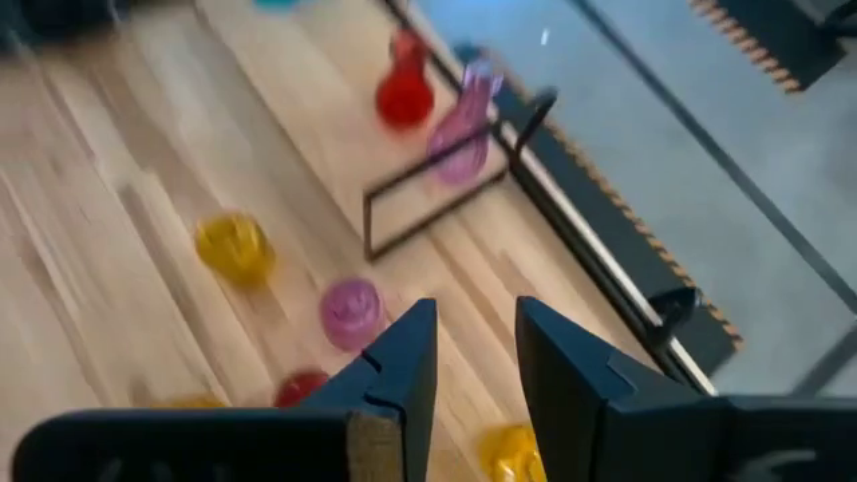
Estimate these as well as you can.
Question: The gripper needs to line up with the ribbed pink vase at (352, 307); what side-to-side move does that take?
Answer: 0.083 metres left

Question: How should I move, left or right, to get my gripper in line with the red vase at (406, 94)?
Answer: Left

Question: Is the yellow vase at (233, 248) less than 0.18 metres from where the fingers end? Answer yes or no.
Answer: No

Question: How far forward is the ribbed pink vase at (352, 307), measured from the fingertips along where the gripper points?
Answer: 0.229 metres

Question: Which direction, up or down in its own view, must the hand go to point right at the red vase at (406, 94)?
Answer: Up

Question: What's the distance to the red vase at (406, 94) from the camera position?
Answer: 0.465 metres

